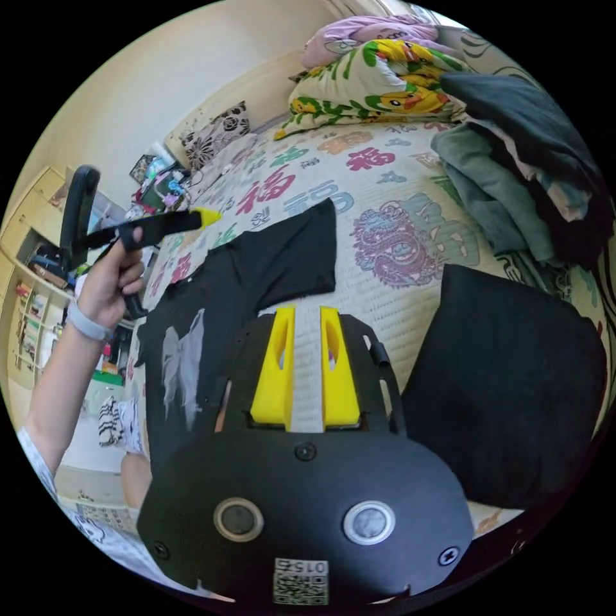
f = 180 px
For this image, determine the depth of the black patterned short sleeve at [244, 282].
~37.3 cm

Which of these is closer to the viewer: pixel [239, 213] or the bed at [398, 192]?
the bed at [398, 192]

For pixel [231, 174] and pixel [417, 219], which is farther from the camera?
pixel [231, 174]

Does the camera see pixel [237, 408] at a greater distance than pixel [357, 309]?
no

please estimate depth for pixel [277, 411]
~6.0 cm

